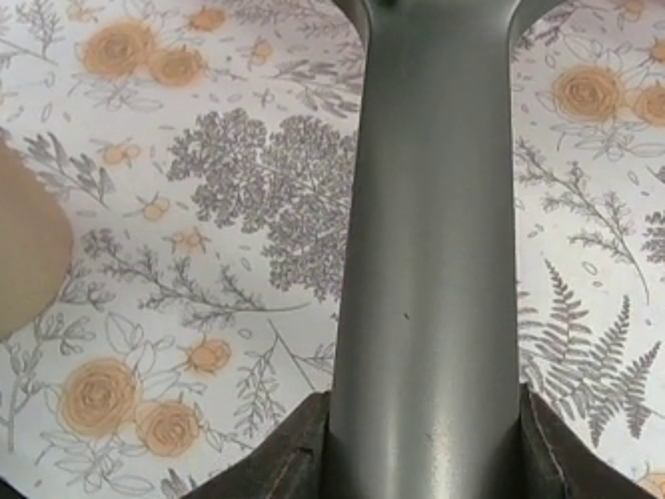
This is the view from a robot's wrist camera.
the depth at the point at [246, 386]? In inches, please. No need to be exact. Around 15 inches.
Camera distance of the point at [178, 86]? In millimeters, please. Around 478 millimeters.
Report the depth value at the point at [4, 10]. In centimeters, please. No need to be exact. Around 53 centimeters.
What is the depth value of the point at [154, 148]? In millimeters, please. Around 460 millimeters.
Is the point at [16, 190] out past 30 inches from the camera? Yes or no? No.
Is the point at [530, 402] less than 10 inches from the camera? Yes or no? Yes.
